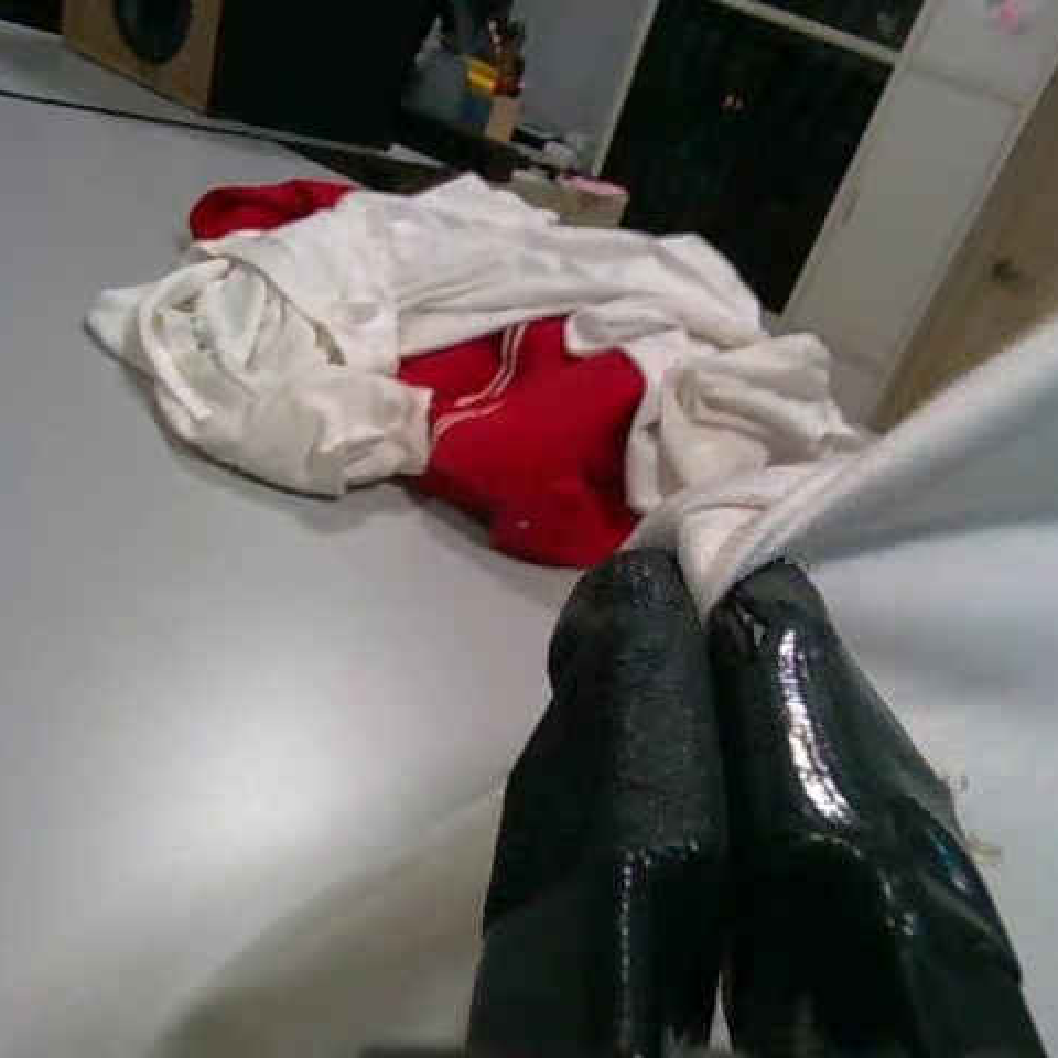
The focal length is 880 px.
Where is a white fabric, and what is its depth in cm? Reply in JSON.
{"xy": [272, 340], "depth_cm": 36.5}
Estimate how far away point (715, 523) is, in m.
0.084
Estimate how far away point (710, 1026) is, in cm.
6.1
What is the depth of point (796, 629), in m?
0.071
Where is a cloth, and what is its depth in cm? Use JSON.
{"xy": [532, 419], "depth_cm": 34.7}
